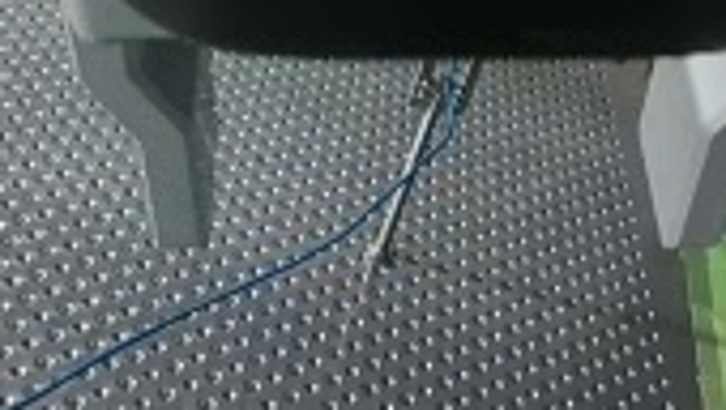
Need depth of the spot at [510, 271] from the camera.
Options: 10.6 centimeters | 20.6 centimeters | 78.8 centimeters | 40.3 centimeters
78.8 centimeters

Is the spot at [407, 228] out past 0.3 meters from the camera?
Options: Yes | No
Yes

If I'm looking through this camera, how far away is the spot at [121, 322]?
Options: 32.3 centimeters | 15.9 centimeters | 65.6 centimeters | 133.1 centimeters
65.6 centimeters

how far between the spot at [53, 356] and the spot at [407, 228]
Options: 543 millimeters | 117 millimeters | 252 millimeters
252 millimeters

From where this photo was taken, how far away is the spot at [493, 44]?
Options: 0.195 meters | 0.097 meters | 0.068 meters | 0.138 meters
0.097 meters

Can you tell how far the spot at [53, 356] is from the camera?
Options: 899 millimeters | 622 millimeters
622 millimeters

